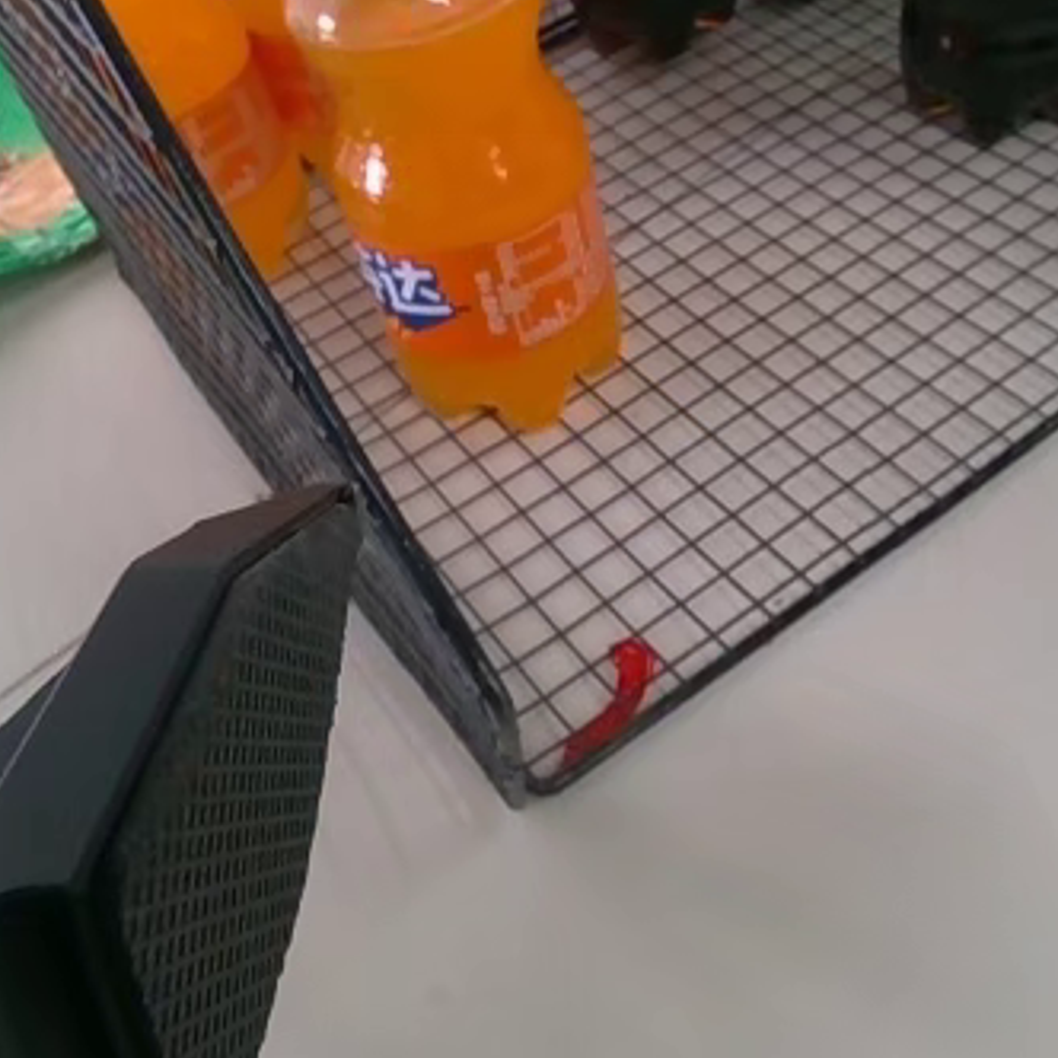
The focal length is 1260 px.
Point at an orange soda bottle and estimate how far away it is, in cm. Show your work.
Pixel: (463, 170)
Opposite edges: (334, 122), (547, 68)
Size in the image = sqrt((547 - 334)^2 + (122 - 68)^2) = 220 px
True size ≈ 4.9 cm
Depth = focal length * true size / size in the image = 1260 * 4.9 / 220 = 28.1 cm
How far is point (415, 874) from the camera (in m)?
0.24
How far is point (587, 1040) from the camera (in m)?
0.22
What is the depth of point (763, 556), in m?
0.29
